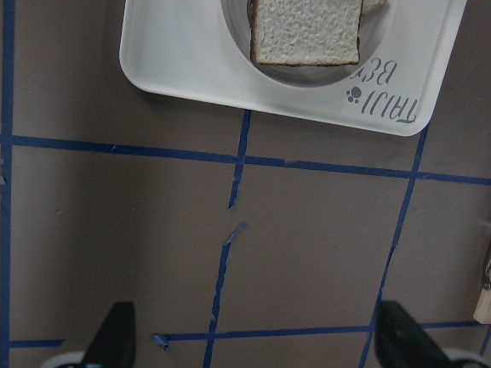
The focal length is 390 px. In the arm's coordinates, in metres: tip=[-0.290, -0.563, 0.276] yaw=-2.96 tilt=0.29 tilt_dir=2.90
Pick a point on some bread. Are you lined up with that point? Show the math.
Bread: pixel (306, 5)
Going straight down, the gripper lands at: (163, 166)
Gap right in the picture ≈ 0.147 m
Gap up in the picture ≈ 0.161 m
Picture right, in the arm's axes = (cos(yaw), sin(yaw)) = (cos(-2.96), sin(-2.96)) = (-0.984, -0.181)
Picture up, in the arm's axes = (-sin(yaw), cos(yaw)) = (0.181, -0.984)
Move = gap right × picture right + gap up × picture up = 0.147 × (-0.984, -0.181) + 0.161 × (0.181, -0.984) = (-0.116, -0.185) m
New position = tip + move = (-0.290, -0.563) + (-0.116, -0.185) = (-0.406, -0.748) m
Distance to move = √((-0.116)² + (-0.185)²) = 0.218 m
Lined up (within 0.02 m)? 0.218 ≥ 0.02, so no
